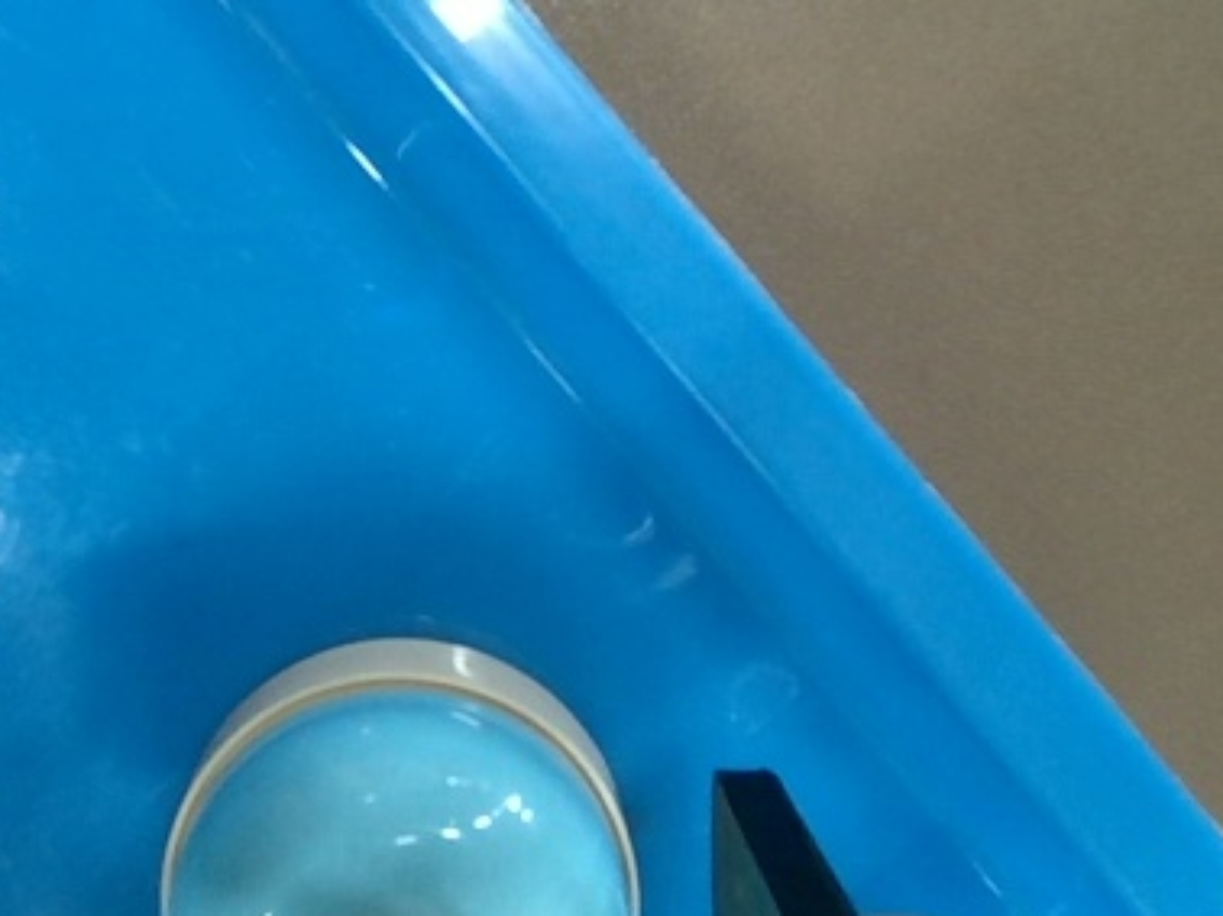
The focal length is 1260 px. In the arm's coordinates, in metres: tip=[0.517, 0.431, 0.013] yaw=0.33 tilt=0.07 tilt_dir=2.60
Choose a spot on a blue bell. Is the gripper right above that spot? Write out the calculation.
Blue bell: at (402, 875)
Where the gripper would land: (345, 797)
Offset right in the image ≈ 0.009 m
Offset up in the image ≈ -0.001 m
Image right, in the arm's axes = (cos(yaw), sin(yaw)) = (cos(0.33), sin(0.33)) = (0.946, 0.324)
Image up, in the arm's axes = (-sin(yaw), cos(yaw)) = (-0.324, 0.946)
Move = offset right × image right + offset up × image up = 0.009 × (0.946, 0.324) + (-0.001) × (-0.324, 0.946) = (0.009, 0.002) m
New position = tip + move = (0.517, 0.431) + (0.009, 0.002) = (0.526, 0.433) m
Length of the move = √(0.009² + 0.002²) = 0.009 m
Lined up (within 0.02 m)? 0.009 < 0.02, so yes
